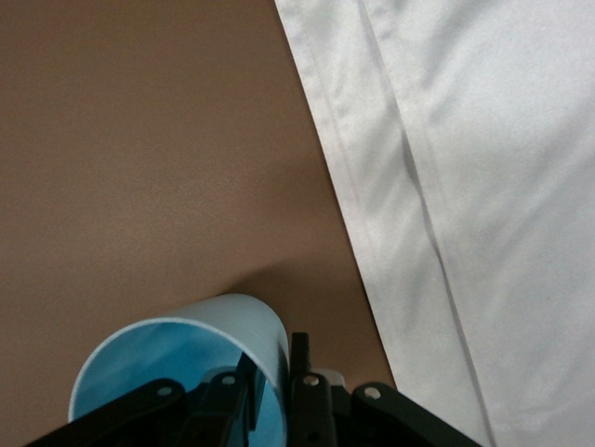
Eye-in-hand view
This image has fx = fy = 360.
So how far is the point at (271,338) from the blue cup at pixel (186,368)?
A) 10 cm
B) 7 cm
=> B
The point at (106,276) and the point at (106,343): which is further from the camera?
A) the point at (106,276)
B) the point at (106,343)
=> A
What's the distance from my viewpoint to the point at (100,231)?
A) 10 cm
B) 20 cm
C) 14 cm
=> B
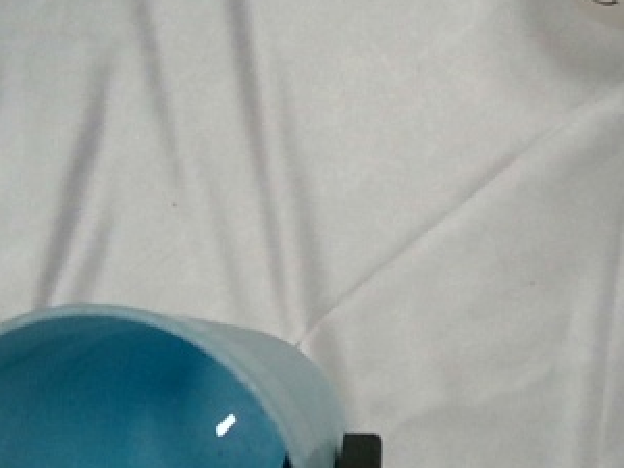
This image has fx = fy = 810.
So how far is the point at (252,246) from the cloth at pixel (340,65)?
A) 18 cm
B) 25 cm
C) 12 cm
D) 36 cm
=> C
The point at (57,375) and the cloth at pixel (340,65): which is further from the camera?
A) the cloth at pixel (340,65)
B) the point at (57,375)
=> A
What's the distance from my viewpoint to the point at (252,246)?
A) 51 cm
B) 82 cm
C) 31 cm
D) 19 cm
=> A
